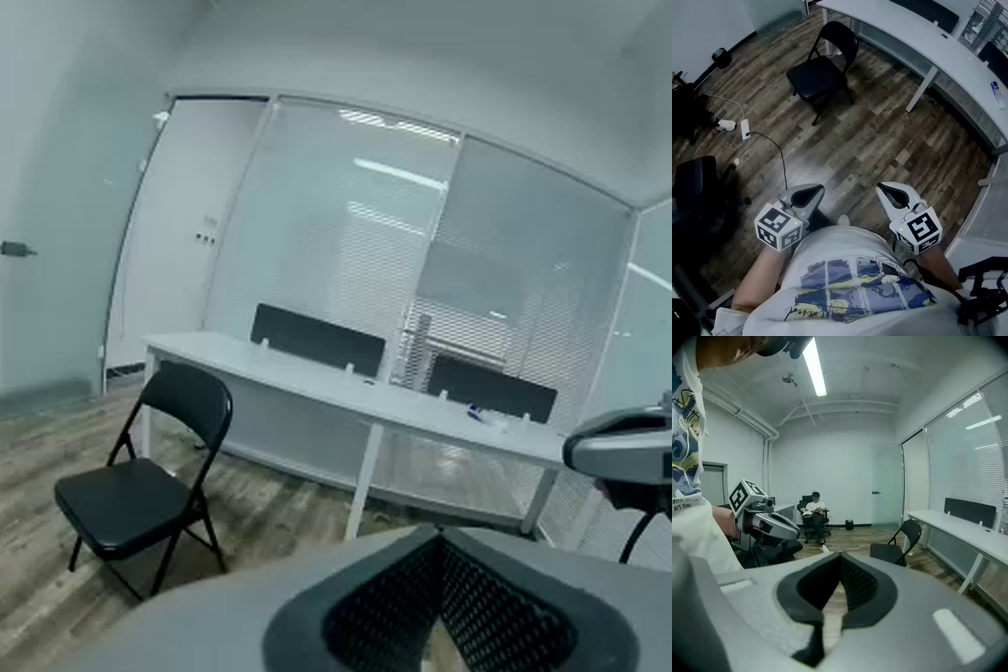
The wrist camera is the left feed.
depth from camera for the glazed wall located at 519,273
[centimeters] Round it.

160 centimeters

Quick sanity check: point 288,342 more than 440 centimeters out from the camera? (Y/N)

N

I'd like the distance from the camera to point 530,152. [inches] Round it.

61 inches

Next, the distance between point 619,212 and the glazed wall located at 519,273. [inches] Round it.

35 inches

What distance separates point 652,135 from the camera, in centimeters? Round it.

127 centimeters

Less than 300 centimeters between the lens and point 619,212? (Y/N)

Y

